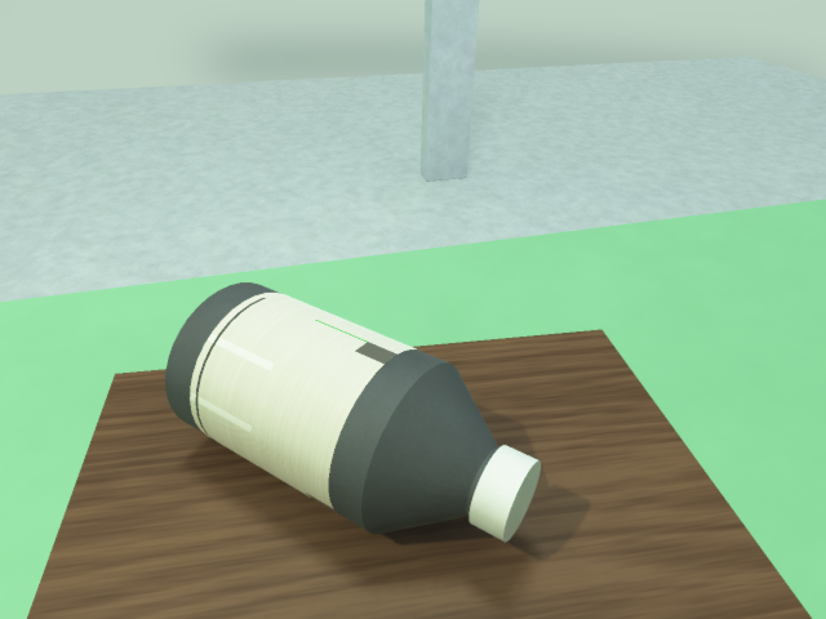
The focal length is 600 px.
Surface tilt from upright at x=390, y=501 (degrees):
7 deg
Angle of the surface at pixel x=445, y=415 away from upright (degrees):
53 deg
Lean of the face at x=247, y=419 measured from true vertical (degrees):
19 deg
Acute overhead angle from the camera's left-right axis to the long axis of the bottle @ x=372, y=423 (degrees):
33 deg
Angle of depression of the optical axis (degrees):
34 deg
